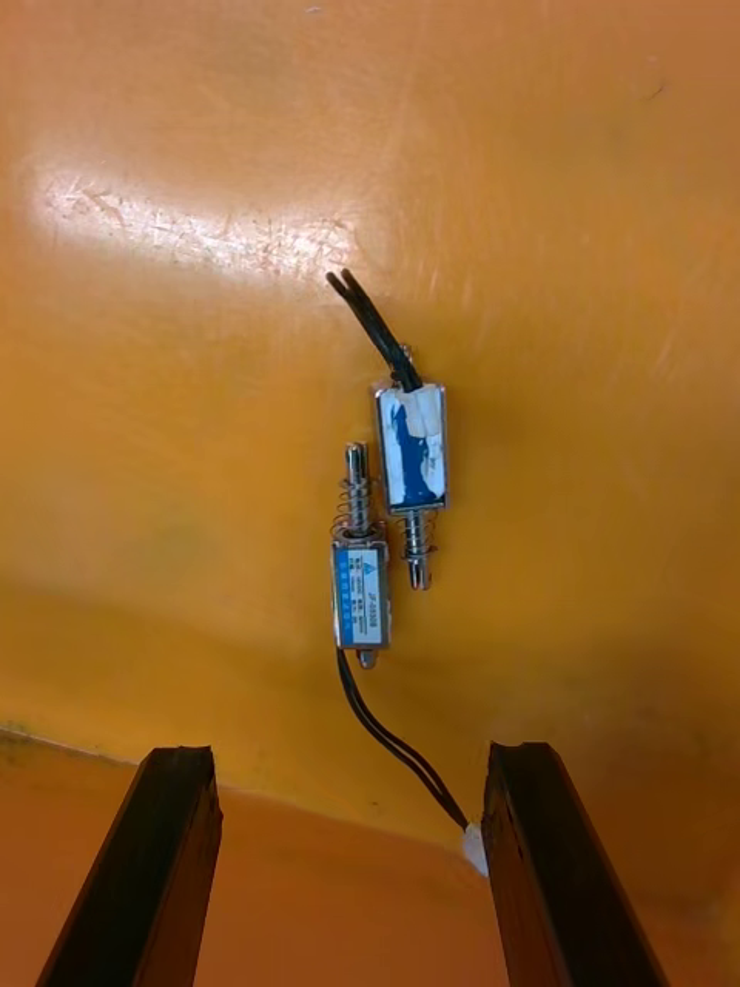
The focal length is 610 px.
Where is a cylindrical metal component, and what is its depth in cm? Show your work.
Location: (358, 478)
Edge pixels: (356, 443), (359, 535)
Apparent span = sqrt((359 - 356)^2 + (535 - 443)^2) = 92 px
True span: about 2.3 cm
Depth = focal length * true span / apparent span = 610 * 2.3 / 92 = 15.2 cm
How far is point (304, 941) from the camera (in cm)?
15.3
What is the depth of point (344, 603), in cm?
15.1
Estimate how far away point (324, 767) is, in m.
0.183
